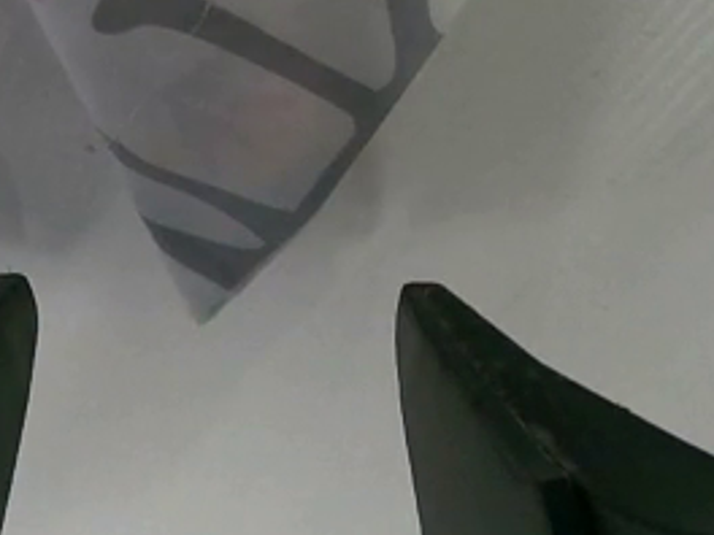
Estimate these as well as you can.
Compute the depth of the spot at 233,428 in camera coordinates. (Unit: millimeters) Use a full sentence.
The estimated depth of the spot at 233,428 from the camera is 193 millimeters.
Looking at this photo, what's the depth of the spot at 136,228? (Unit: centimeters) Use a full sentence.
Looking through the camera, the spot at 136,228 is about 15.4 centimeters away.
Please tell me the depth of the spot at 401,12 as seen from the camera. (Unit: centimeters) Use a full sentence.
The z-distance from the camera to the spot at 401,12 is 13.5 centimeters.
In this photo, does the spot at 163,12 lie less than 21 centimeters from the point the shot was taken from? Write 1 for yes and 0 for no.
1
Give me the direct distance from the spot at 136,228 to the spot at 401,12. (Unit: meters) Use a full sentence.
The vector from the spot at 136,228 to the spot at 401,12 has a length of 0.051 meters.
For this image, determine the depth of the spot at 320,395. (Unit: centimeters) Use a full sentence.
Relative to the camera, the spot at 320,395 sits at a depth of 19.1 centimeters.
